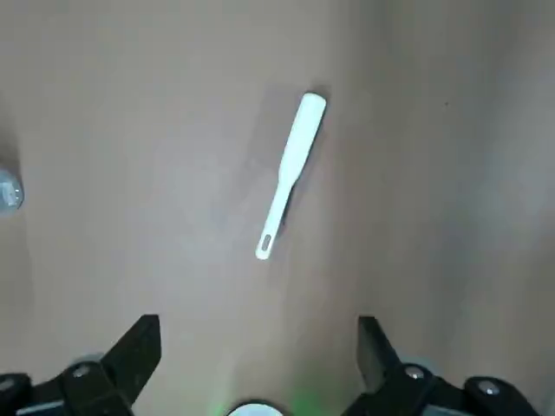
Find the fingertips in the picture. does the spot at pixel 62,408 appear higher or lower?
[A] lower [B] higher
[A] lower

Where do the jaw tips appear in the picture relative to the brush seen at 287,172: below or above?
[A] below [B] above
[A] below

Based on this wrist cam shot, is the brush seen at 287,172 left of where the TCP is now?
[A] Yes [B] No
[B] No

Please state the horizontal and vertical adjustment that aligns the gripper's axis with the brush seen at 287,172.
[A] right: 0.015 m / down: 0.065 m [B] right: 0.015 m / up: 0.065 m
[B] right: 0.015 m / up: 0.065 m

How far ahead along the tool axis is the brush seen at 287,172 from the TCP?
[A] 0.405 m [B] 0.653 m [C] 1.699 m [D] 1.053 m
[A] 0.405 m

